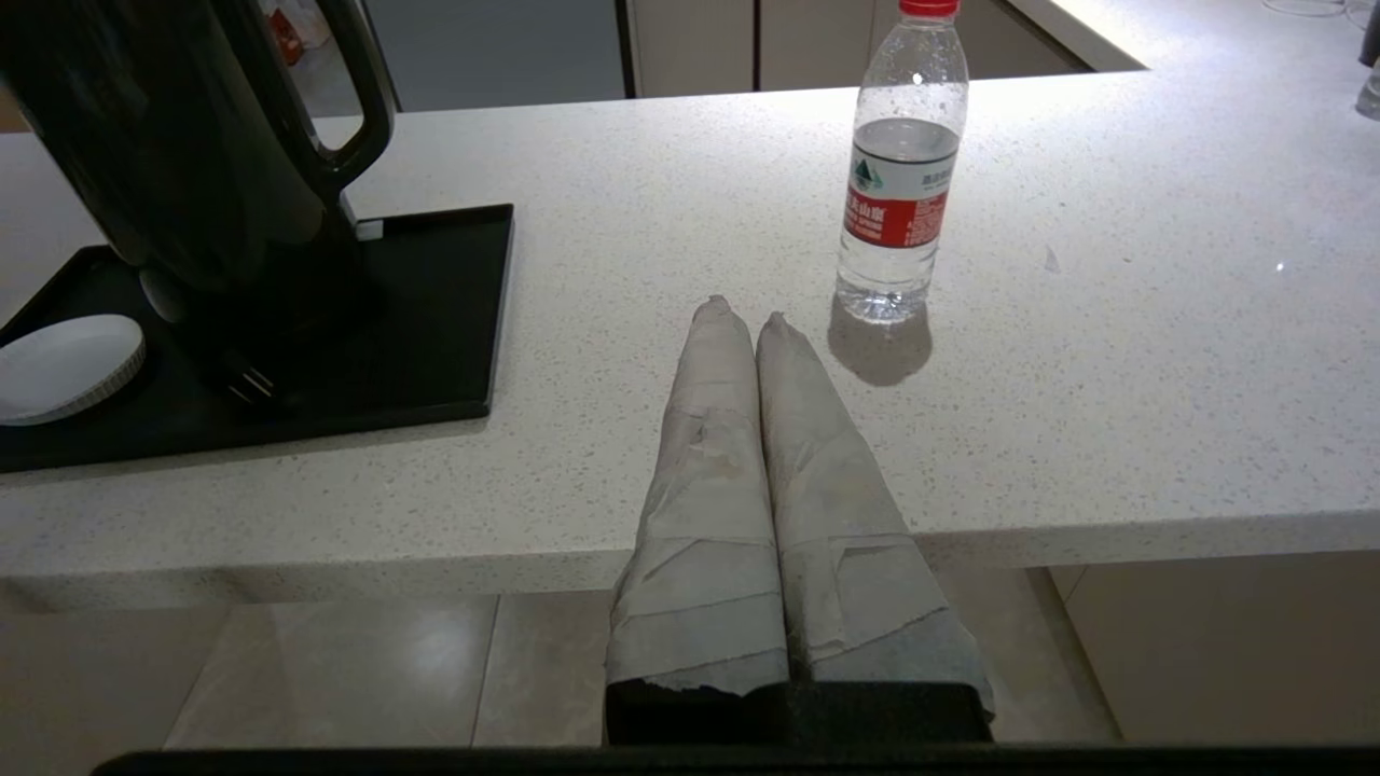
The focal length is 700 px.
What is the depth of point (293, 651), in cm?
113.1
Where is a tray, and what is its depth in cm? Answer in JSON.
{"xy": [400, 373], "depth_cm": 44.9}
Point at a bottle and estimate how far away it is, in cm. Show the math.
Pixel: (912, 98)
Edges: (852, 151), (954, 167)
Apparent size = sqrt((954 - 852)^2 + (167 - 151)^2) = 103 px
True size ≈ 5.8 cm
Distance = focal length * true size / apparent size = 700 * 5.8 / 103 = 39.4 cm
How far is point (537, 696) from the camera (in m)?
1.062
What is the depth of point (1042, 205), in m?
0.556
